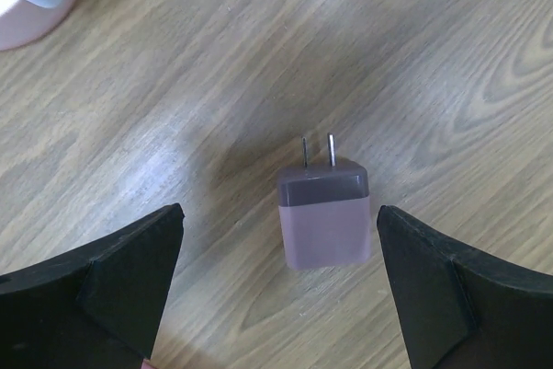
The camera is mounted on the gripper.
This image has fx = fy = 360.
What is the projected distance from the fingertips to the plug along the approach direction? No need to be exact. 0.01 metres
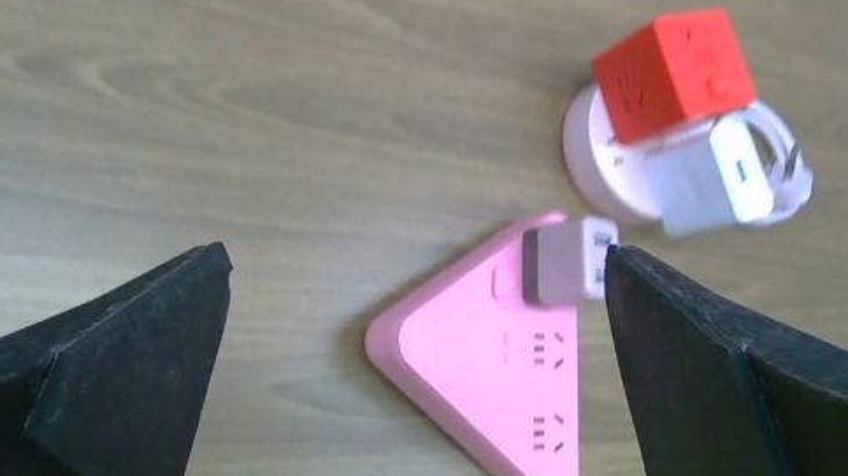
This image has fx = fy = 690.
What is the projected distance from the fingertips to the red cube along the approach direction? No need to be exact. 0.20 metres
